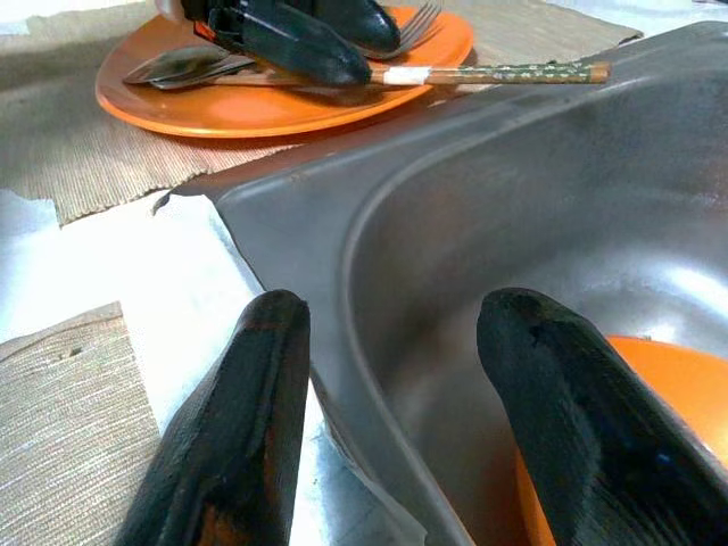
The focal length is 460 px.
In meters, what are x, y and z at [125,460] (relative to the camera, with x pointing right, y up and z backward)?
(-0.060, -0.049, -0.115)

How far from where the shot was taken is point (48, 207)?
0.201 meters

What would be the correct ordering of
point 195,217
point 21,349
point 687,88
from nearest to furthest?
1. point 21,349
2. point 195,217
3. point 687,88

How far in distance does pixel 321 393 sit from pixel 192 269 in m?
0.071

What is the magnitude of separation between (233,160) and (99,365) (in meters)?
0.122

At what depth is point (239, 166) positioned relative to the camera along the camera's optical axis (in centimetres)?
22.1

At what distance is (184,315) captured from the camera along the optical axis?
15.0cm

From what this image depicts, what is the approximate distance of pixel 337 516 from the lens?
0.103 m

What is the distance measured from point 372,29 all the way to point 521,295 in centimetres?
25.1

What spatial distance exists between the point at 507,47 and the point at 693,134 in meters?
0.145

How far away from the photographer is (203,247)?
173 millimetres

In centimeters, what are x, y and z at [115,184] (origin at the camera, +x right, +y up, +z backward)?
(-11.5, 3.8, -21.3)

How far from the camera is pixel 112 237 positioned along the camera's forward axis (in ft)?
0.607

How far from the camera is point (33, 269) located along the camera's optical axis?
17.2 cm

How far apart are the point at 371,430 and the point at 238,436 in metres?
0.068

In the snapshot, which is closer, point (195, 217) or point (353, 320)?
point (353, 320)

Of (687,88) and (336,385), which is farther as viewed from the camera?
(687,88)

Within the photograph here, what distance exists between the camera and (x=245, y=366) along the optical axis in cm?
7.0

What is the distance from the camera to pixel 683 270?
372mm

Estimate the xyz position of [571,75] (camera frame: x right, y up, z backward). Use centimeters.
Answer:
(10.7, 9.8, -23.3)

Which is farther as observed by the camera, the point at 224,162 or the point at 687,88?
the point at 687,88

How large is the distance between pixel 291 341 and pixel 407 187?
0.511 ft

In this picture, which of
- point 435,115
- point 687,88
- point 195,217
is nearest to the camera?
point 195,217
